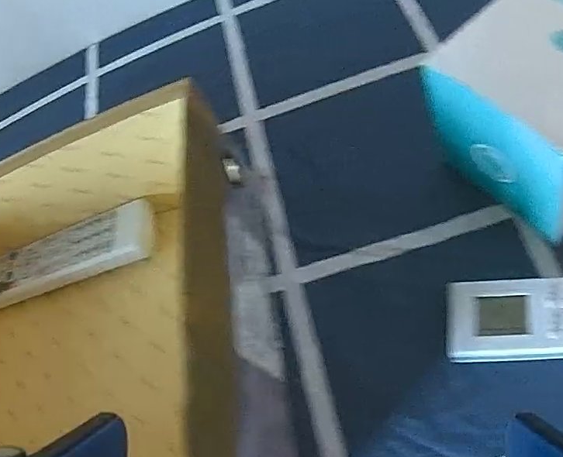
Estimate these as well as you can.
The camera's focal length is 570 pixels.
Please give distance of the tray at x=29, y=383 from pixel x=280, y=101. Measure in cm. No need to be exact. Tell me briefly.
Approximately 30 cm.

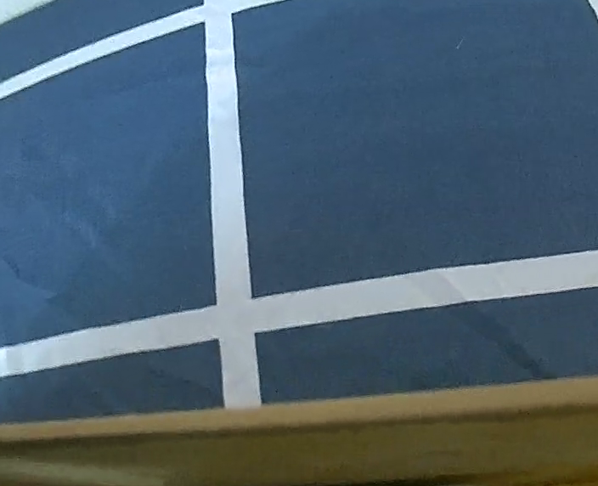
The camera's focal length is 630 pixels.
Please give distance of the box at x=411, y=424 from pixel x=183, y=313. Measure in cm. No need to be exact. Tell me briefly.
Approximately 15 cm.

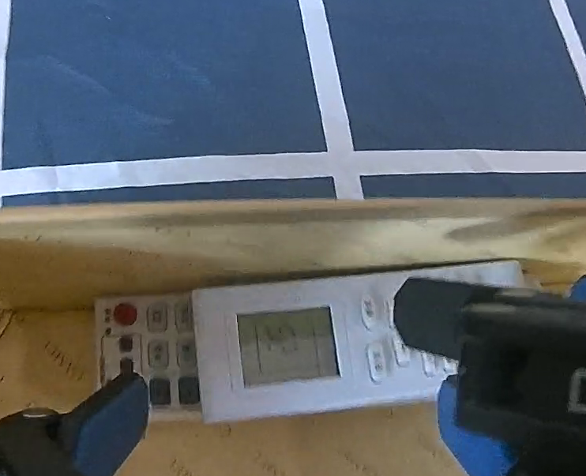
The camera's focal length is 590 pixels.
Please give distance of the bedsheet at x=158, y=59 from the screen at x=288, y=347. Measure in cm. No need to be exact. Tell me briefly.
Approximately 15 cm.

